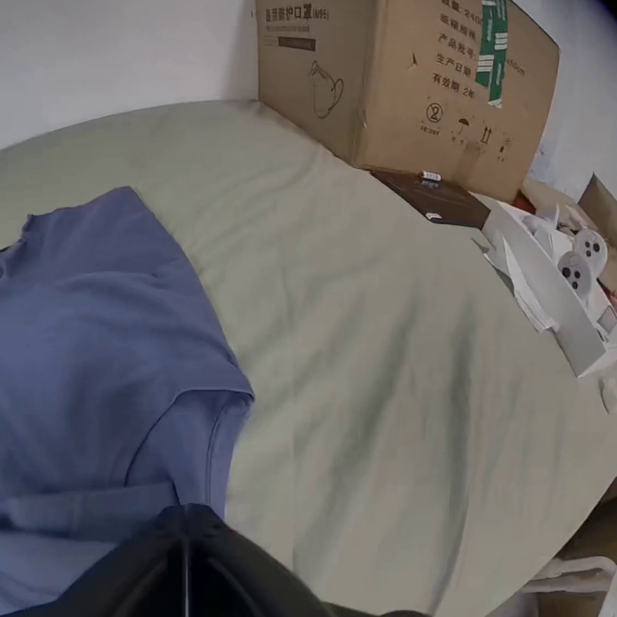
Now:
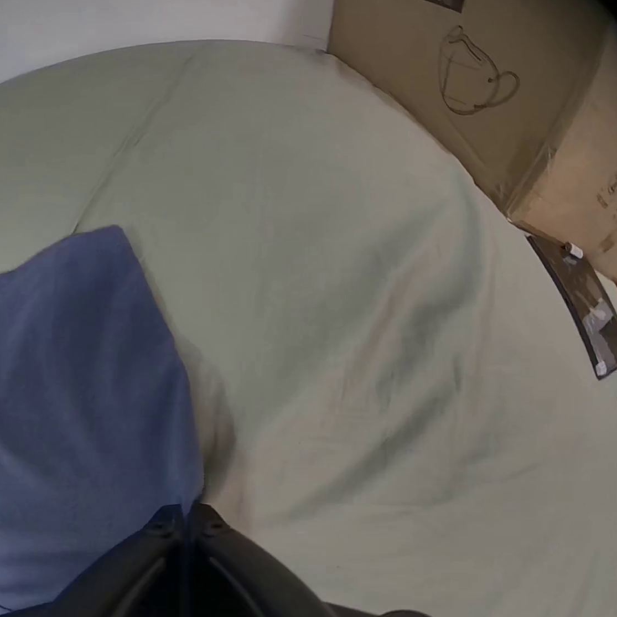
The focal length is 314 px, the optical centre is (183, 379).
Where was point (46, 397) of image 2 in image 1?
[108, 225]
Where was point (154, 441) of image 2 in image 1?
[149, 229]
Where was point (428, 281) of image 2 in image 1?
[267, 187]
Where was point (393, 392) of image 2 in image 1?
[241, 213]
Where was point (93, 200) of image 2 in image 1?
[119, 182]
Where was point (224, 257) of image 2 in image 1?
[174, 191]
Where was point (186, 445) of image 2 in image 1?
[160, 227]
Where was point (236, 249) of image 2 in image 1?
[179, 188]
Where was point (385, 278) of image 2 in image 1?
[243, 188]
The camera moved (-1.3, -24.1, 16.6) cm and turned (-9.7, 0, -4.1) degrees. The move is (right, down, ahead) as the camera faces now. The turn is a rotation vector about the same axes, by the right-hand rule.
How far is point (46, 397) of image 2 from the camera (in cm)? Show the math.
Same point in image 1: (108, 225)
Lens distortion: too large to triangulate
Depth ≈ 12.5 cm
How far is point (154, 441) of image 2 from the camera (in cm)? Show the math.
Same point in image 1: (149, 229)
Lens distortion: too large to triangulate
Depth ≈ 11.9 cm
